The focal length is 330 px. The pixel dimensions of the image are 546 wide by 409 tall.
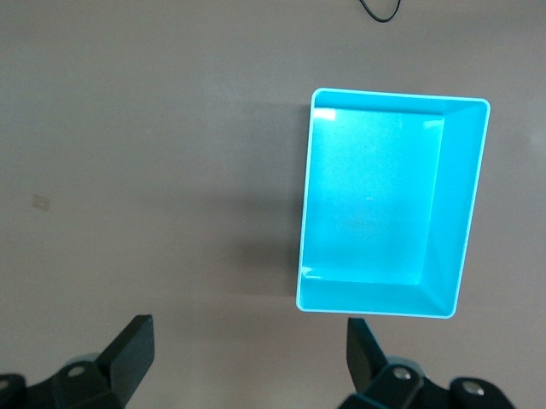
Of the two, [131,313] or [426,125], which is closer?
[426,125]

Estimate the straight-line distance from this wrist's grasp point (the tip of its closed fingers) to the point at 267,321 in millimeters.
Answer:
462

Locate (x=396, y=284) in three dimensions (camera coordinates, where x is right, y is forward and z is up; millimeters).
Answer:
(214, 580, -138)

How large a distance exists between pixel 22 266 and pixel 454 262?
724mm

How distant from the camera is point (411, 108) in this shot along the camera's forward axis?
1.651ft

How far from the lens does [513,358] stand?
2.006 feet

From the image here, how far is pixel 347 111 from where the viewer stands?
20.99 inches

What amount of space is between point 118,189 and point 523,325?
764mm

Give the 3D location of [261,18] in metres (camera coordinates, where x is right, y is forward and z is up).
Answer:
(-0.021, 0.510, 0.292)

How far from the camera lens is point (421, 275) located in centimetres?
57.6

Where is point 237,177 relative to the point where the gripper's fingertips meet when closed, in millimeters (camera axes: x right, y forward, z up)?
(-52, 390, 107)

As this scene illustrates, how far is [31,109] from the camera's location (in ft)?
1.759

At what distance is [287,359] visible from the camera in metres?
0.614

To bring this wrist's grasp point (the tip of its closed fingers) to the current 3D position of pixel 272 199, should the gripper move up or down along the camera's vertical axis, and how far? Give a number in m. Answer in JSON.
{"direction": "up", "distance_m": 0.070}

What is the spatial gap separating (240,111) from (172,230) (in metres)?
0.233

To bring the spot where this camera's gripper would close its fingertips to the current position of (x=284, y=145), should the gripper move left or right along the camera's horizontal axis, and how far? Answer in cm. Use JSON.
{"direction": "right", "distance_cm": 2.6}

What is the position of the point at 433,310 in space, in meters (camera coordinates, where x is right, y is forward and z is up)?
(0.242, 0.500, -0.160)

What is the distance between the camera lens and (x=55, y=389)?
3.91 inches

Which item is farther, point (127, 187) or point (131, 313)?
point (131, 313)

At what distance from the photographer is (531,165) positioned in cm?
54.8

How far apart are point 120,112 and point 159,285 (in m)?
0.304

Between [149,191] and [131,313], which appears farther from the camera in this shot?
[131,313]

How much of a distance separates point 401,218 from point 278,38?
1.171 feet

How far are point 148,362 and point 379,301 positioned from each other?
0.442 m

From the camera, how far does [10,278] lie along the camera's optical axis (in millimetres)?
589
